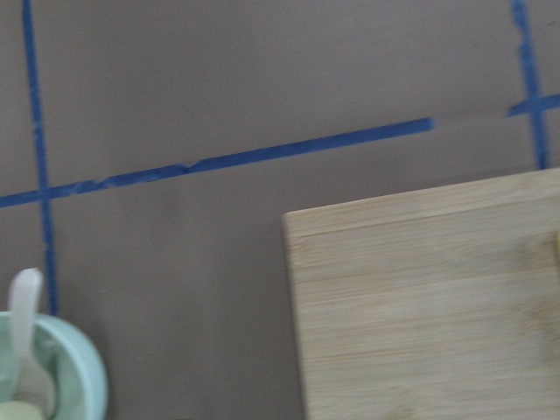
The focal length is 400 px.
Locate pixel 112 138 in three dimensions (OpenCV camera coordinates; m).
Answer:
(-0.144, -0.060, 0.345)

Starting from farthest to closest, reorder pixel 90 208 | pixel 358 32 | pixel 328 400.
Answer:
pixel 90 208 > pixel 358 32 > pixel 328 400

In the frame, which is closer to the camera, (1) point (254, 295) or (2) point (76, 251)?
(1) point (254, 295)

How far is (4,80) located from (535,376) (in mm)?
489

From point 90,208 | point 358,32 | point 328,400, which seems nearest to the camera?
point 328,400

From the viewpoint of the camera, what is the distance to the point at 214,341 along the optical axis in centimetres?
32.5

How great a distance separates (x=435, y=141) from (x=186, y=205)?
0.663ft

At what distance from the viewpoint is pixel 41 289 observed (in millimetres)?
348

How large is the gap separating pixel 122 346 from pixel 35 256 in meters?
0.109

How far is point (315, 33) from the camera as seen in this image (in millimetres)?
324

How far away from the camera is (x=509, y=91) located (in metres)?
0.301

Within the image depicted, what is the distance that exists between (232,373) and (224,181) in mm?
153

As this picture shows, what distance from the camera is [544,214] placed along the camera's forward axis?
280 mm

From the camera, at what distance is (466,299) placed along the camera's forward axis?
284mm

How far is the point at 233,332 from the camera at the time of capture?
323 millimetres

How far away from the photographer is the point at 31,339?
0.290 metres

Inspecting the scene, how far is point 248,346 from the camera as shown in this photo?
0.320 metres

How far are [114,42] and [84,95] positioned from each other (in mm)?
53

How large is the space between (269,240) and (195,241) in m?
0.061

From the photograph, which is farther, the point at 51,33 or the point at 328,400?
the point at 51,33

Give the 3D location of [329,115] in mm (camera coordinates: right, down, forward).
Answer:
(38, -74, 320)

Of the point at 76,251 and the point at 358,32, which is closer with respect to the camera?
the point at 358,32

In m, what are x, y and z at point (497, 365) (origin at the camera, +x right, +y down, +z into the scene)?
(0.150, 0.109, 0.279)
